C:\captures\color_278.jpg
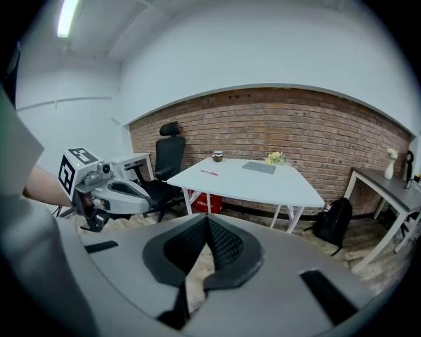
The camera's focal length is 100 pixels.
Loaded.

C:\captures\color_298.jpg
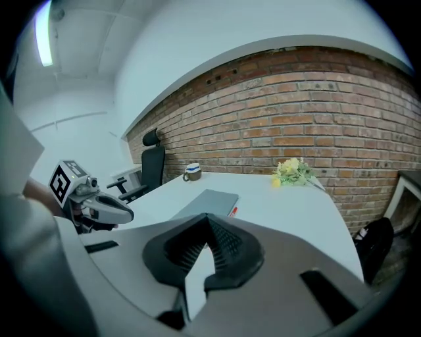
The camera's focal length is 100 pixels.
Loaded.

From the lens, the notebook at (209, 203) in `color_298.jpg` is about 33.5 cm away.
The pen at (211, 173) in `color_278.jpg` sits 64.6 cm from the camera.
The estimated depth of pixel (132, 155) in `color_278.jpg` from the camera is 169.7 cm.
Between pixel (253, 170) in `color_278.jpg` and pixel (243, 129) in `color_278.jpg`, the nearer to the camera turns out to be pixel (253, 170) in `color_278.jpg`.
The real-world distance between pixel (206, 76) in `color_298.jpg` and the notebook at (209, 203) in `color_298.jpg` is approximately 80.7 cm.
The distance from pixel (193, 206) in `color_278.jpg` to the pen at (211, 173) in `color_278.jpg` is 89.3 cm.
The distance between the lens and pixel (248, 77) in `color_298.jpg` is 44.8 cm.
